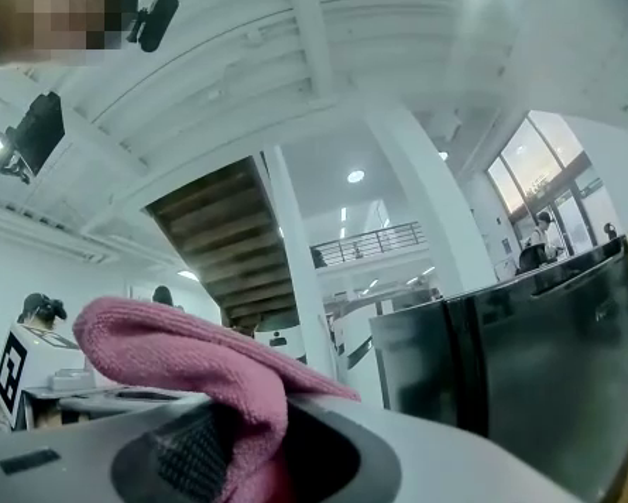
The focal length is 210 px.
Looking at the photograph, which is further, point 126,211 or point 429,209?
point 126,211

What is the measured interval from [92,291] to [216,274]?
1.863 metres

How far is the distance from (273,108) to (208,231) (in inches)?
61.54

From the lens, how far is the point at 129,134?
1304 millimetres

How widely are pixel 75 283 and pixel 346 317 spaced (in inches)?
129.39

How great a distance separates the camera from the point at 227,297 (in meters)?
2.926

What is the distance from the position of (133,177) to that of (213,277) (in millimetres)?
1585

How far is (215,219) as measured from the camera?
231.7cm

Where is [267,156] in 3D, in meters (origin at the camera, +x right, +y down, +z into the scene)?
(-0.365, -0.823, 1.754)

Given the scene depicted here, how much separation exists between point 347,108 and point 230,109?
93.6 centimetres

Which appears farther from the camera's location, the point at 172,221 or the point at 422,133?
the point at 172,221

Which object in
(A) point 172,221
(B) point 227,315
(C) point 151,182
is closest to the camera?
(C) point 151,182

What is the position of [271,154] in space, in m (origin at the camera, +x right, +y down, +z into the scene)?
(-0.328, -0.831, 1.755)

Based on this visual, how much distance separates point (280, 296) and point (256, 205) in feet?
4.485

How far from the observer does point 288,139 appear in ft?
5.733

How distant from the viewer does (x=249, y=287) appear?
2.827m

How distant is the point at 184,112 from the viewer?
1401 mm

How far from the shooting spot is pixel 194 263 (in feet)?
8.138

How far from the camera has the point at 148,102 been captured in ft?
3.873

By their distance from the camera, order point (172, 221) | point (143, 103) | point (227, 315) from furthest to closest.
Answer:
point (227, 315)
point (172, 221)
point (143, 103)

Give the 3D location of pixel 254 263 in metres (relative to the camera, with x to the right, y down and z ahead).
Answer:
(-0.749, 0.144, 2.643)

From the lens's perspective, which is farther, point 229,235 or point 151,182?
point 229,235

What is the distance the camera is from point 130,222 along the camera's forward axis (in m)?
1.868
